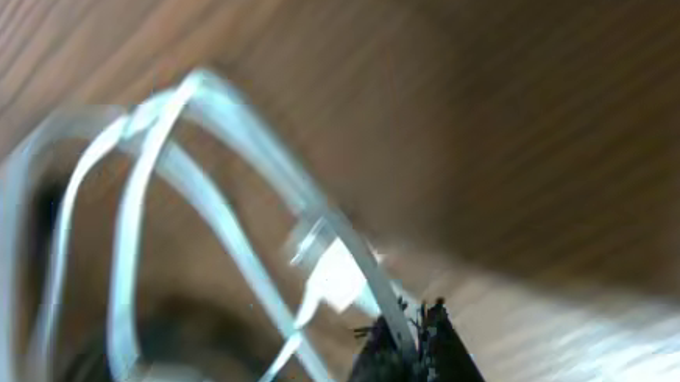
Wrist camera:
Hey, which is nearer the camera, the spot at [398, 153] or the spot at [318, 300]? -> The spot at [398, 153].
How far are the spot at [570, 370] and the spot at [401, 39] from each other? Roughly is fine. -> 0.09 meters.
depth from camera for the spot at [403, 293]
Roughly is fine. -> 0.14 meters.
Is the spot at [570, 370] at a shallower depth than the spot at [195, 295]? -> Yes.
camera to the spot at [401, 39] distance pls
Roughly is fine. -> 0.13 meters.
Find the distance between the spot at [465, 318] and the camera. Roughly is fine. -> 0.13 meters.
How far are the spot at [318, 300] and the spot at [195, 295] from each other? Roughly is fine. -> 0.05 meters.
